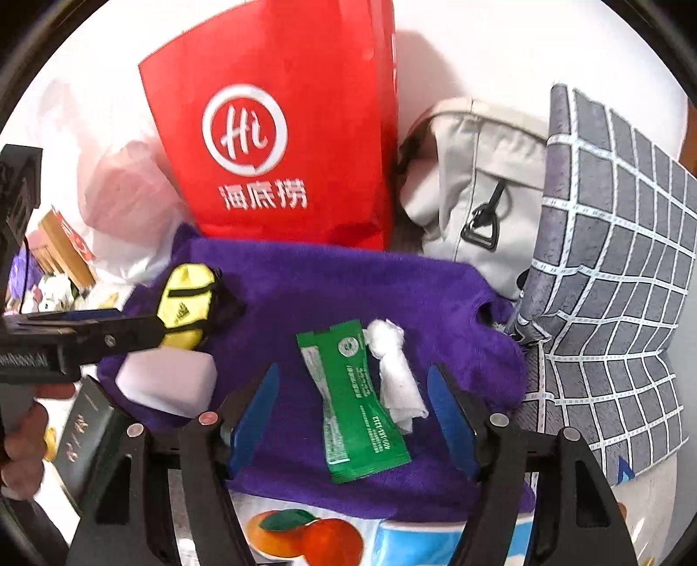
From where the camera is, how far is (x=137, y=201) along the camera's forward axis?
227mm

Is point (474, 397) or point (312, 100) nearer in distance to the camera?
point (474, 397)

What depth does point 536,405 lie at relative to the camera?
0.468 ft

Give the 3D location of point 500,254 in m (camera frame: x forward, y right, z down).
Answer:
(0.205, 0.126, -0.036)

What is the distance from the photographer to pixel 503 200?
18.6 cm

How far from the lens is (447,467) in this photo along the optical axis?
0.466 ft

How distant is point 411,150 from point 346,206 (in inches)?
3.78

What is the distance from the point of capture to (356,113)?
0.526 feet

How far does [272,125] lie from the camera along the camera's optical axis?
173 mm

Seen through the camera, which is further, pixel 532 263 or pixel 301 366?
pixel 301 366

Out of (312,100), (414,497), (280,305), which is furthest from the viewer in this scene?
(280,305)

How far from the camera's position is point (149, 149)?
0.281 m

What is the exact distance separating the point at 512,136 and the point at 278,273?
0.247 meters

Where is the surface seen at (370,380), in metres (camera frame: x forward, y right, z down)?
(0.192, 0.012, 0.062)

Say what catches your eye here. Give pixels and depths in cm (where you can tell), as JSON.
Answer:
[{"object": "checked cushion", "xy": [610, 279]}, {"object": "white wipe", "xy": [394, 370], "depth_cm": 18.9}, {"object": "green packet", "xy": [357, 405], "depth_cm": 18.1}, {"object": "grey backpack", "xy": [475, 183], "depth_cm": 19.4}, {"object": "red paper bag", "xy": [288, 153], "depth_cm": 19.1}, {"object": "purple towel", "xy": [331, 288], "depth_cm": 25.5}]

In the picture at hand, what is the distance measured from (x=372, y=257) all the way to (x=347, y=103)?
5.37 inches

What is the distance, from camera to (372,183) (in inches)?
8.04

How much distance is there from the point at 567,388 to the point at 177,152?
420mm
